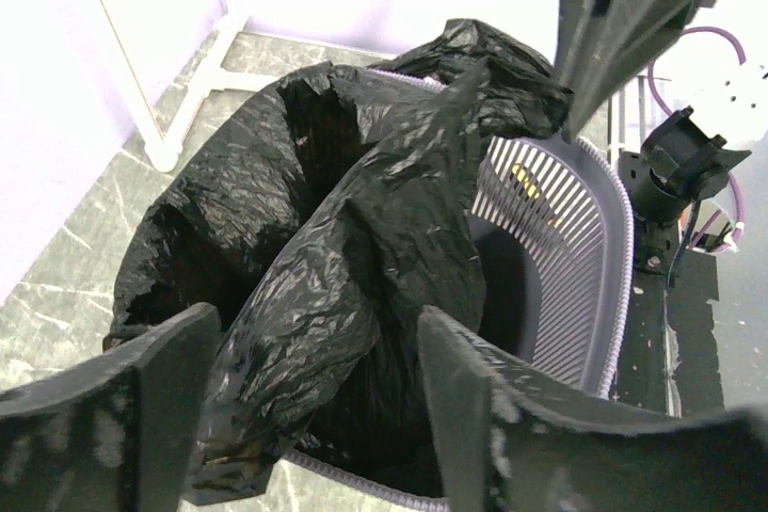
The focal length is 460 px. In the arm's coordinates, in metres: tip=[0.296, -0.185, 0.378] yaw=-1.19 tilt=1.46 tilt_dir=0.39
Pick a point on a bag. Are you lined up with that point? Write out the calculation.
Bag: at (315, 386)
Spot straight below the gripper: (319, 328)
Offset right in the picture ~ -0.002 m
Offset up in the picture ~ -0.016 m
Picture right, in the arm's axes = (cos(yaw), sin(yaw)) = (cos(-1.19), sin(-1.19)) = (0.372, -0.928)
Picture up, in the arm's axes = (-sin(yaw), cos(yaw)) = (0.928, 0.372)
Move = offset right * picture right + offset up * picture up = -0.002 * (0.372, -0.928) + (-0.016) * (0.928, 0.372) = (-0.016, -0.004) m
Goal = tip + move = (0.296, -0.185) + (-0.016, -0.004) = (0.280, -0.189) m
Distance to move = sqrt((-0.016)**2 + (-0.004)**2) = 0.016 m
Lined up (within 0.02 m)? 0.016 < 0.02, so yes
